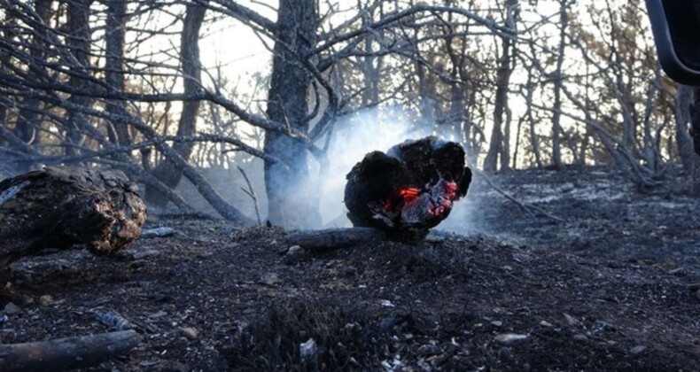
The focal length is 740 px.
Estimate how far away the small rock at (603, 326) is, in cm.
271.9
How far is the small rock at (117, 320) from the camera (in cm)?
276.2
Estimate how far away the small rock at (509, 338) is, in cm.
250.8
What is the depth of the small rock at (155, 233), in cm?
494.1
